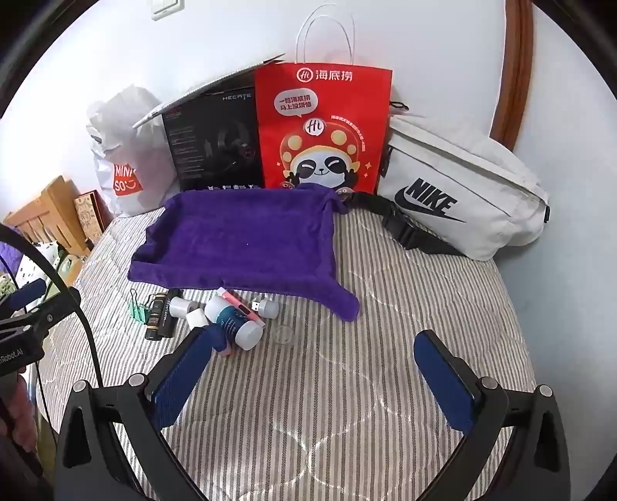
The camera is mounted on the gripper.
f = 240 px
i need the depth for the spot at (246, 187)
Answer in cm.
about 48.7 centimetres
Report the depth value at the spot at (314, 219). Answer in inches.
about 16.7 inches
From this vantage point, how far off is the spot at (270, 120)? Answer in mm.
about 365 millimetres
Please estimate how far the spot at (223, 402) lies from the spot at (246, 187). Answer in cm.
about 42.1 centimetres
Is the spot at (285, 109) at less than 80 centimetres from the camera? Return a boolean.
true
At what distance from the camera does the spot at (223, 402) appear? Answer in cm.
about 22.7 centimetres
